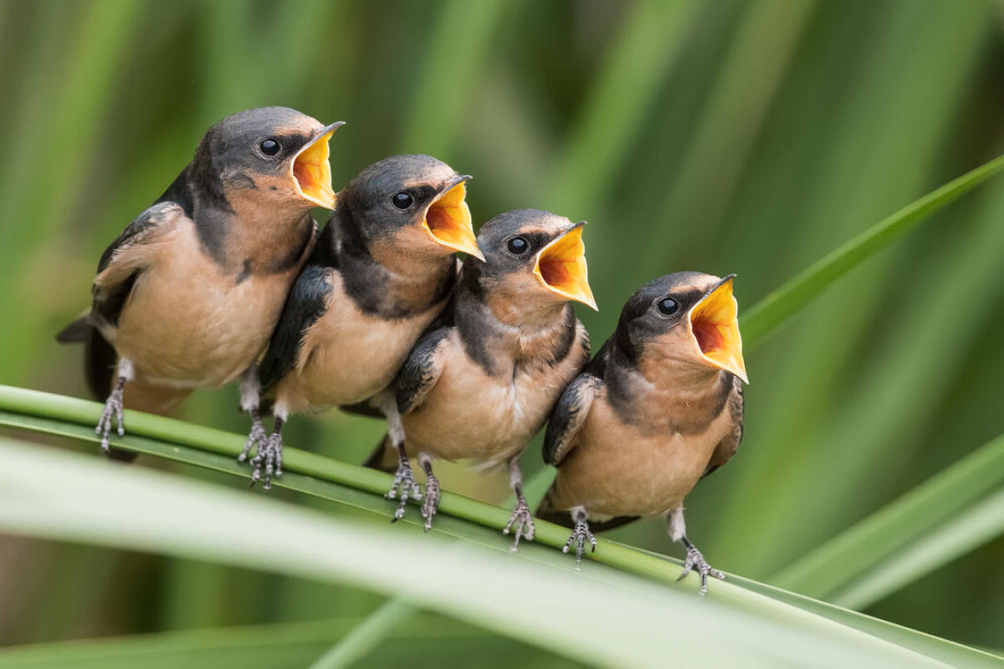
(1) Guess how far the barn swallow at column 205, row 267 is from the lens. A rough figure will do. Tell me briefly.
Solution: It's roughly 17 inches from the lens.
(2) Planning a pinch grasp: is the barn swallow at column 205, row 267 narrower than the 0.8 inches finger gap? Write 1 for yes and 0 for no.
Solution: 0
